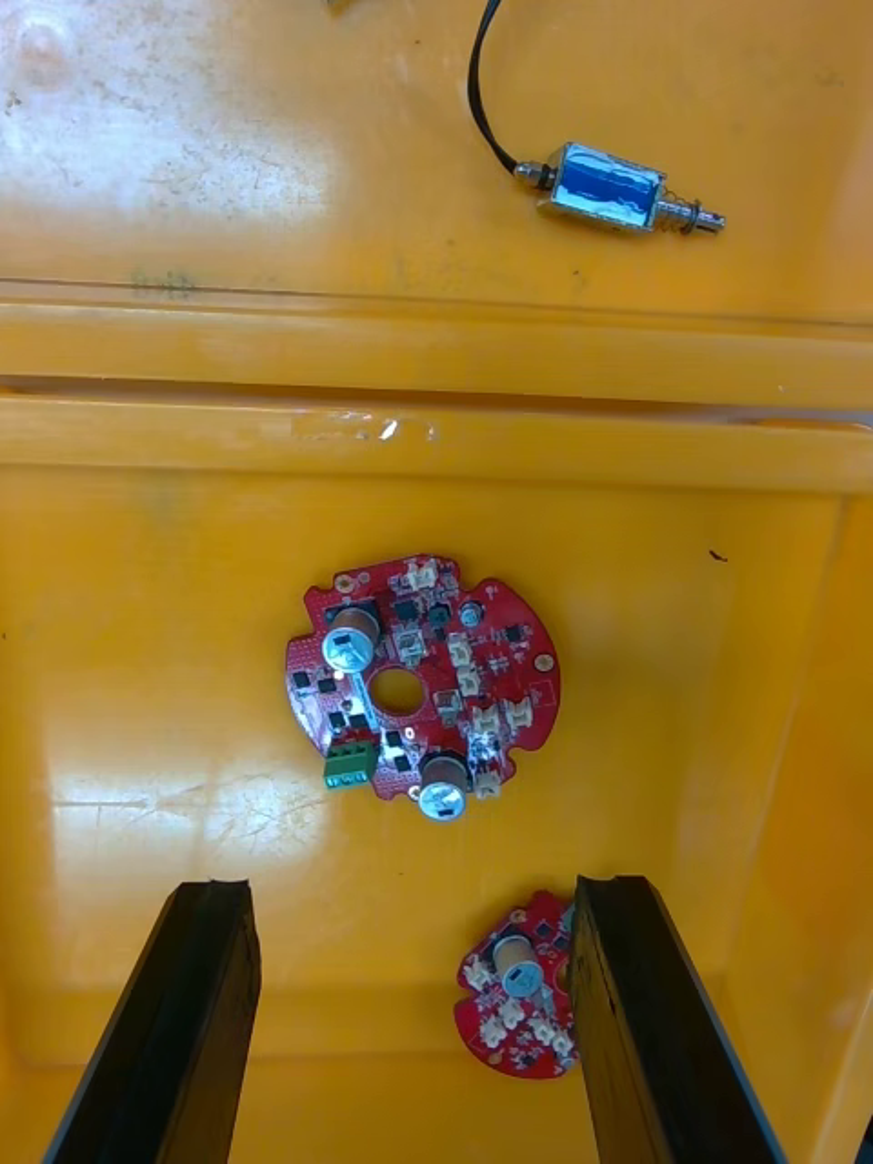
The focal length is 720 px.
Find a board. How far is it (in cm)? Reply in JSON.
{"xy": [419, 684], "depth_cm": 24.4}
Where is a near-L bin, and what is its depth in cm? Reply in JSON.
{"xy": [164, 601], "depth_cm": 23.2}
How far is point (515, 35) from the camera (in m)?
0.187
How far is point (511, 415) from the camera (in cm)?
15.6
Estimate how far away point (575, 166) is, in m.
0.185
